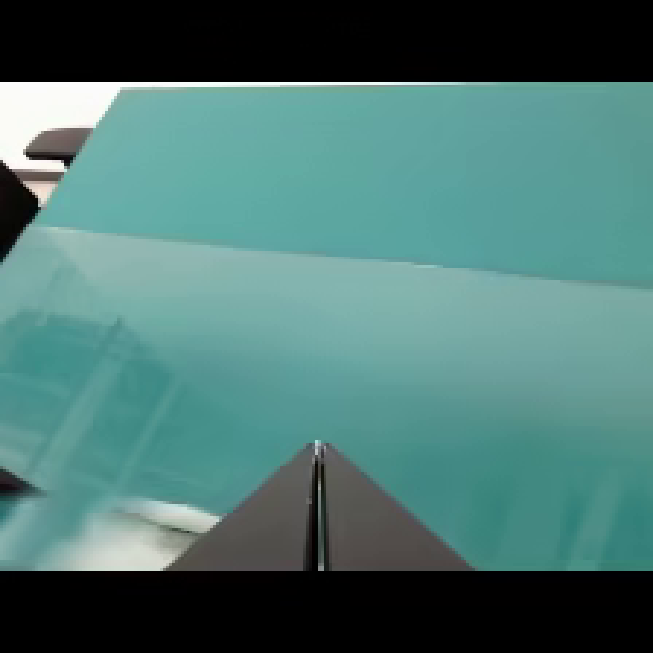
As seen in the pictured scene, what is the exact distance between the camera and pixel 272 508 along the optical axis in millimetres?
126

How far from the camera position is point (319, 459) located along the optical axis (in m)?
0.156

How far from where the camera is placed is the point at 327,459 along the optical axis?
0.513ft

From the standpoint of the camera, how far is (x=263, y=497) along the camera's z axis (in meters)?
0.133

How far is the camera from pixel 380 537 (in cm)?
11.6

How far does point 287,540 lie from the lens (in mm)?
113

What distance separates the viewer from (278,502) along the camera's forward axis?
12.9 centimetres
